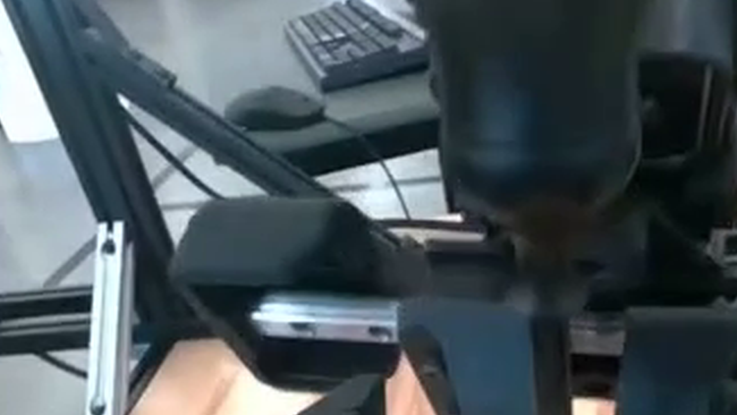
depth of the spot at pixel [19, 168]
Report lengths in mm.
Around 3829 mm.

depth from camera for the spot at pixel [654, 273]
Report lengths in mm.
About 139 mm from the camera.

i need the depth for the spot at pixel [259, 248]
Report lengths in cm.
Estimated at 16.4 cm.

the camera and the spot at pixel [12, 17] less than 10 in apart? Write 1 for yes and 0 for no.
0

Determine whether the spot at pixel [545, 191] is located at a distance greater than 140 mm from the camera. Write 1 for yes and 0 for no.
0

